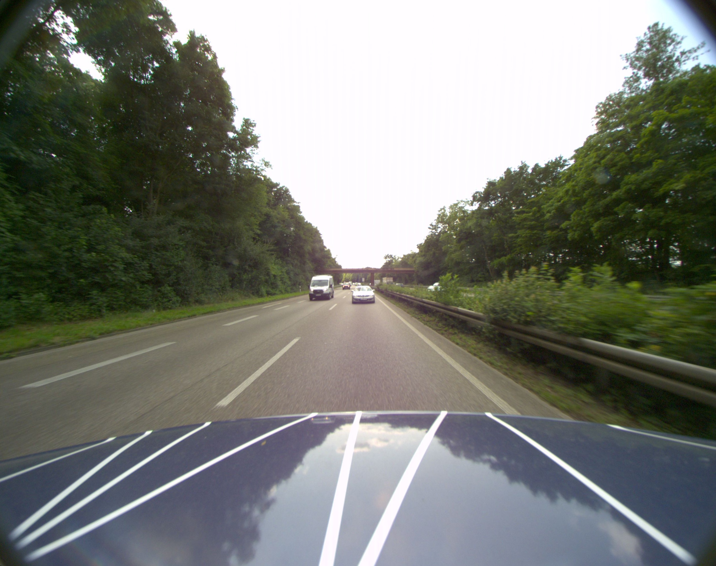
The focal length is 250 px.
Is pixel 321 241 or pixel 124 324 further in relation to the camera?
pixel 321 241

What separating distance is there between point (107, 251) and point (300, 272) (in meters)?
35.0

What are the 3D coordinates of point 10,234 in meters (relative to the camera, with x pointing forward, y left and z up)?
(9.12, 12.65, 1.87)

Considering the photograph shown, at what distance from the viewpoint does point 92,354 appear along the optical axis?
6684 millimetres

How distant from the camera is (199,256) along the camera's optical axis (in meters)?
22.1

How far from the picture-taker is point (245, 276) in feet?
83.6

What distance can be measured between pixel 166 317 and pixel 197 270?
5573mm

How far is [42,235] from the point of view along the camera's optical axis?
9323 mm

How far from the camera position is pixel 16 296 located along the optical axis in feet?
29.2

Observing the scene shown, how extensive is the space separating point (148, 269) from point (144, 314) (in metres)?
3.65

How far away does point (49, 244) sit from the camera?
931 cm

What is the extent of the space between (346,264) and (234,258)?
52298 mm

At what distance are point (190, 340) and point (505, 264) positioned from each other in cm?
3831

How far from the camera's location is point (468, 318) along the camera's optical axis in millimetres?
6339

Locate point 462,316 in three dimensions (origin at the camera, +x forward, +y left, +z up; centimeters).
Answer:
(671, -274, -82)

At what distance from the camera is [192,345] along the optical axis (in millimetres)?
7491

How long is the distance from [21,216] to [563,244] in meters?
33.6

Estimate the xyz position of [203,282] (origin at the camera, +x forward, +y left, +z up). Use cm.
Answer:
(1896, 1177, 24)

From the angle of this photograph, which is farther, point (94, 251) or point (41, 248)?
point (94, 251)

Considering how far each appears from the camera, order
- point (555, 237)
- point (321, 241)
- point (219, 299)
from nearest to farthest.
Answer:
point (219, 299) → point (555, 237) → point (321, 241)

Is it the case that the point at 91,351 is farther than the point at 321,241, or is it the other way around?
the point at 321,241

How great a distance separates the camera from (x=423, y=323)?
9.87m

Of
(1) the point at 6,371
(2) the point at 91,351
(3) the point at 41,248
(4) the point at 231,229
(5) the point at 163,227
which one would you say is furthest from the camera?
(4) the point at 231,229
